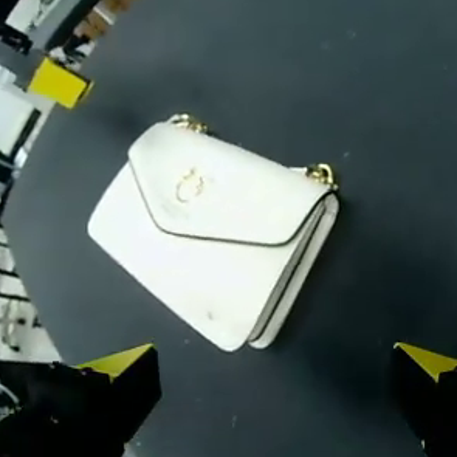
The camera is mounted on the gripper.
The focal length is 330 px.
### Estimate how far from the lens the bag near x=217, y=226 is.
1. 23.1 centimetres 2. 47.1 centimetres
1.

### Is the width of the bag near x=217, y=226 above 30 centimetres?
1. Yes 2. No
2.

